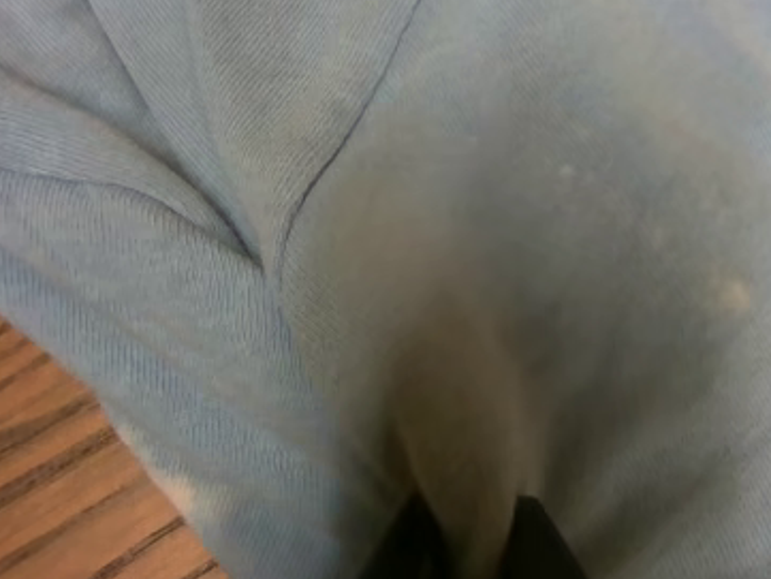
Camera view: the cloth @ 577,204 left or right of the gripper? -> right
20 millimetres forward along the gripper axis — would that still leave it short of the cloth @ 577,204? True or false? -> true
